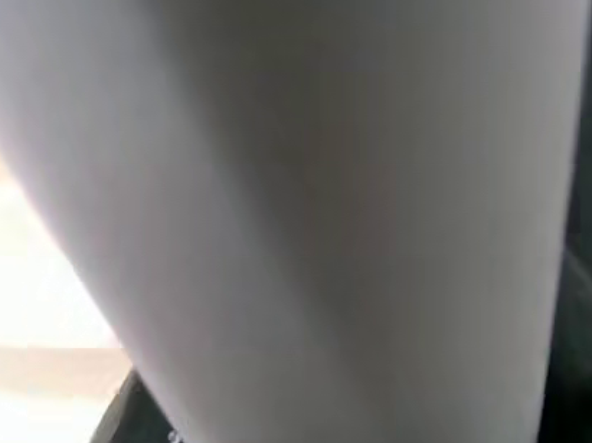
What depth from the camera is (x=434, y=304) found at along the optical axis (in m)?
0.057

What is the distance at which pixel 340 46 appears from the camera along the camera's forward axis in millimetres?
43

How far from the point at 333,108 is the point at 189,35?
12 millimetres

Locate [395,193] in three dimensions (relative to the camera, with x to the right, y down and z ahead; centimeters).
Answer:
(0.9, -0.2, 5.0)

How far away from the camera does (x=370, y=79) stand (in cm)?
4.5

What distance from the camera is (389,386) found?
0.061 m

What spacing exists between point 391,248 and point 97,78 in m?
0.029

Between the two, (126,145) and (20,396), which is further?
(20,396)

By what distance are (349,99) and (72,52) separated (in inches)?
0.84

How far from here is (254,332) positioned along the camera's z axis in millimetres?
57

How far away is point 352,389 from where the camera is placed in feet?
0.201

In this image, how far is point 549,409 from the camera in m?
0.061

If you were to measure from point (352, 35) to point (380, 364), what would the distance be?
33 mm

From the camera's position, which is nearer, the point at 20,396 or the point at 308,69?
the point at 308,69

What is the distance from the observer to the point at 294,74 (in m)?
0.044

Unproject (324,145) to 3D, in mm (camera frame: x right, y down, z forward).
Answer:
(2, -6, 47)

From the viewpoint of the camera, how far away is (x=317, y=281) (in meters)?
0.054

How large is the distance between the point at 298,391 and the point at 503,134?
33 mm

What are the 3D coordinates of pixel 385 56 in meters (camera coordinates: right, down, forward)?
(0.007, -0.013, 0.044)
